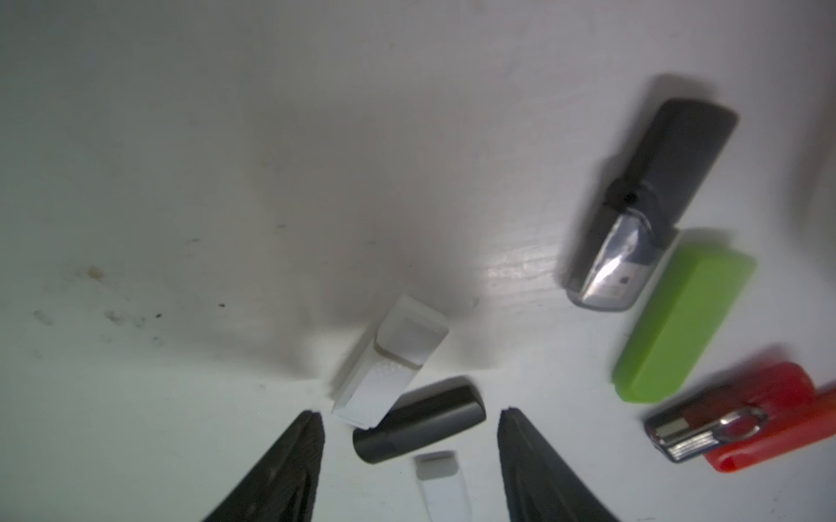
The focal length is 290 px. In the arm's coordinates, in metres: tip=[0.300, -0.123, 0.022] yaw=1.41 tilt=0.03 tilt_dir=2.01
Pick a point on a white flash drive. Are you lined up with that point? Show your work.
White flash drive: pixel (413, 330)
Spot straight below the gripper: (414, 380)
Error right in the image ≈ -0.001 m
Error up in the image ≈ 0.022 m
Image right, in the arm's axes = (cos(yaw), sin(yaw)) = (cos(1.41), sin(1.41)) = (0.160, 0.987)
Image up, in the arm's axes = (-sin(yaw), cos(yaw)) = (-0.987, 0.160)
Move = error right · image right + error up · image up = -0.001 · (0.160, 0.987) + 0.022 · (-0.987, 0.160) = (-0.022, 0.003) m
New position = tip + move = (0.300, -0.123) + (-0.022, 0.003) = (0.278, -0.120) m
Length of the move = √((-0.022)² + 0.003²) = 0.022 m
Lined up (within 0.02 m)? 0.022 ≥ 0.02, so no
